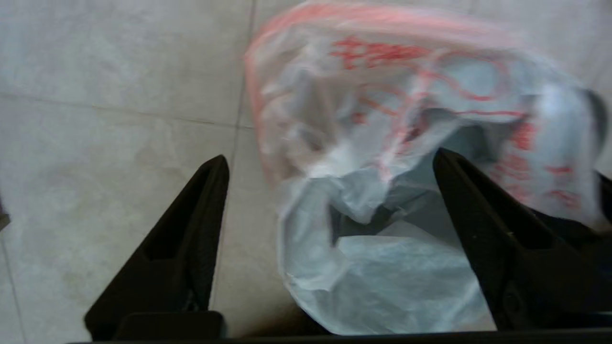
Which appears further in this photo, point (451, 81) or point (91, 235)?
point (91, 235)

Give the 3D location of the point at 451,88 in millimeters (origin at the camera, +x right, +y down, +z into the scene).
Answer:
(88, -53, 185)

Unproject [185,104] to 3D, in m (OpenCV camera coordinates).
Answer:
(-0.166, -0.099, 0.425)

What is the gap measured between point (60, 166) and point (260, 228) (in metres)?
0.304

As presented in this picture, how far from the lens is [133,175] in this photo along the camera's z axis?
17.83 inches

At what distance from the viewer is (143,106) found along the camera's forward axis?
416 millimetres

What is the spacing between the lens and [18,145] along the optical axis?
40.8 centimetres

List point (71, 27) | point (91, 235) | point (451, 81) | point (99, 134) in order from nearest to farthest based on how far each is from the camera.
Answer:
point (451, 81) < point (71, 27) < point (99, 134) < point (91, 235)

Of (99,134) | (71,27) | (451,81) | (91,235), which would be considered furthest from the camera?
(91,235)

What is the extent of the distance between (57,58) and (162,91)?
0.123 meters

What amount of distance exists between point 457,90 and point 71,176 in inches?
19.63

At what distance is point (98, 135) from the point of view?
421mm

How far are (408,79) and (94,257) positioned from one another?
1.799 ft

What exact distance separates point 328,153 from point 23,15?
1.360 ft

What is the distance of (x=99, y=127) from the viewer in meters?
0.416

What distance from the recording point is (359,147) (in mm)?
186

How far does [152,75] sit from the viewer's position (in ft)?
1.321

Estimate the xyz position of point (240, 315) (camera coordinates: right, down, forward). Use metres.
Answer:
(-0.130, 0.276, 0.612)

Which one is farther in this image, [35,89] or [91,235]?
[91,235]

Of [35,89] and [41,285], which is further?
[41,285]

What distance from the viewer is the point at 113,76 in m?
0.395

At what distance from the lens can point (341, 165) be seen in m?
0.183

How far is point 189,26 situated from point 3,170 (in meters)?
0.320
